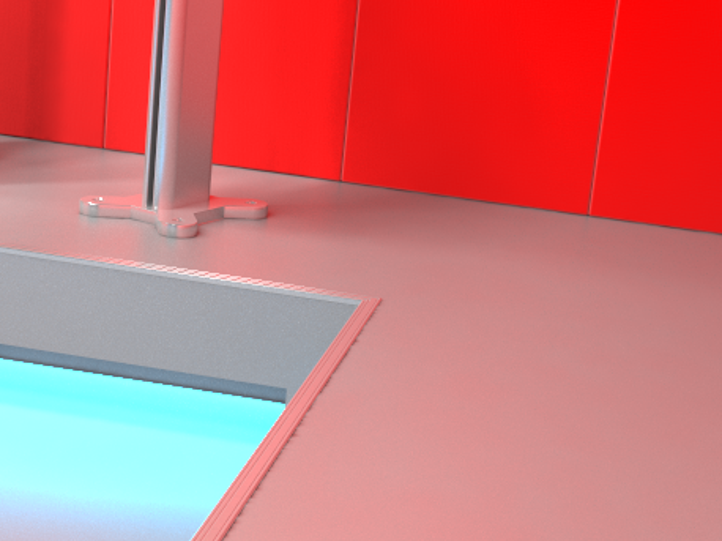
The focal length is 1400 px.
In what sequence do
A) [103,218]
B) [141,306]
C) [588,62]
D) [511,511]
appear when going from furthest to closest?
1. [588,62]
2. [103,218]
3. [141,306]
4. [511,511]

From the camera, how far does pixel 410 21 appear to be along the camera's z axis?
2.71 m

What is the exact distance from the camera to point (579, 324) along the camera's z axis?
2029mm

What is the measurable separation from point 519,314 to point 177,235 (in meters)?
0.59

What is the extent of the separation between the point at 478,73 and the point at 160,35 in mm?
695

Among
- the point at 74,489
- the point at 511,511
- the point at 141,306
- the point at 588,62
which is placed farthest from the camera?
the point at 588,62

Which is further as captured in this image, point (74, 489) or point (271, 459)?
point (74, 489)

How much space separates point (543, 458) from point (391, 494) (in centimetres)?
21

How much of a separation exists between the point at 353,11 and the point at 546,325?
3.18 ft

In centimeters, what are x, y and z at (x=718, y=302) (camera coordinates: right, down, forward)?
(57, 5, 222)

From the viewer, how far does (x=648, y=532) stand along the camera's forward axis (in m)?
1.37

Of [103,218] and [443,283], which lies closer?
[443,283]

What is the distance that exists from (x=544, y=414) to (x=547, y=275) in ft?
2.10

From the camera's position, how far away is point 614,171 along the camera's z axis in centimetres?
270

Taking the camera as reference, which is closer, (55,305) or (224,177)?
(55,305)

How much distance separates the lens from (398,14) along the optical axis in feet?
8.89

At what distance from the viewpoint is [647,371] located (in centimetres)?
185

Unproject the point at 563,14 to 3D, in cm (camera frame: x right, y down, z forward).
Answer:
(39, -49, 265)

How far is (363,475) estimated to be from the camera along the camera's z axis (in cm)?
144

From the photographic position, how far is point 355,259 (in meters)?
2.25

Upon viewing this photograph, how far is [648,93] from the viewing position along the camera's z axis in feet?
8.70

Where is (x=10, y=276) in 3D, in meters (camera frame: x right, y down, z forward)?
(-0.53, 0.01, 2.13)

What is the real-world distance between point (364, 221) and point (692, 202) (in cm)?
66
